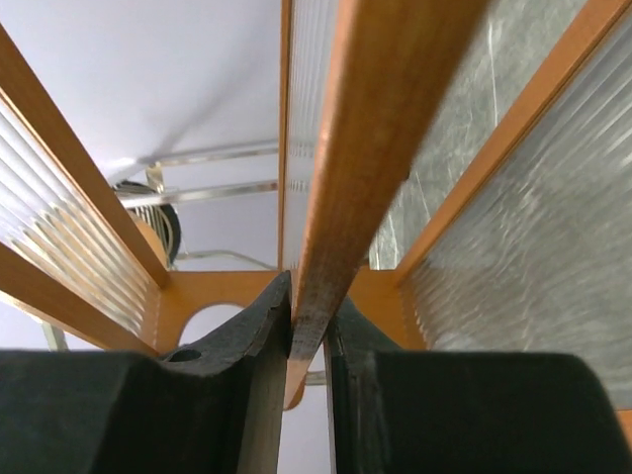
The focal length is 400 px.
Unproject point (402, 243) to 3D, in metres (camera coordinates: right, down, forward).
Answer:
(0.107, 0.007, 0.486)

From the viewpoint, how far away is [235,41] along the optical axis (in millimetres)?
509

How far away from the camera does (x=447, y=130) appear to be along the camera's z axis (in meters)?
0.346

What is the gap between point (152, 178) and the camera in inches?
30.45

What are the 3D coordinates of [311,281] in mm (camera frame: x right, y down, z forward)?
(-1, 9, 77)

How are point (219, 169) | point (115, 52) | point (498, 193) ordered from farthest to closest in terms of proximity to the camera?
point (219, 169) > point (115, 52) > point (498, 193)

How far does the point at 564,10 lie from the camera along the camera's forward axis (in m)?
0.209

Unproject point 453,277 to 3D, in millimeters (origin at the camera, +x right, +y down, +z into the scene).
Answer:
(127, 37, 366)

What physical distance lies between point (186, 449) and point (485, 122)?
300 mm

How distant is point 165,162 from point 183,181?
0.073m

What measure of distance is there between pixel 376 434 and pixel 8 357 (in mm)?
32

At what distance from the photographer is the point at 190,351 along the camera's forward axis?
0.256 ft

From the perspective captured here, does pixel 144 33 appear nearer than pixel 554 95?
No

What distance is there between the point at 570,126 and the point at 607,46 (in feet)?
0.137

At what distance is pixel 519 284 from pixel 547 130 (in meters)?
0.106

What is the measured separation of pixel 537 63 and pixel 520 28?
0.029m

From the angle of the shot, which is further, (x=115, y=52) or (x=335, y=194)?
(x=115, y=52)

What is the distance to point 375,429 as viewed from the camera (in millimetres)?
33

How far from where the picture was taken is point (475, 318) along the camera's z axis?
1.106 ft

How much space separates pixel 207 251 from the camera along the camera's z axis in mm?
883

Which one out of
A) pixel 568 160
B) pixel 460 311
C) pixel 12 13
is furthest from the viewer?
pixel 12 13

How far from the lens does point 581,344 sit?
0.743 ft

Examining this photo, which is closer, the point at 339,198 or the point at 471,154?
the point at 339,198
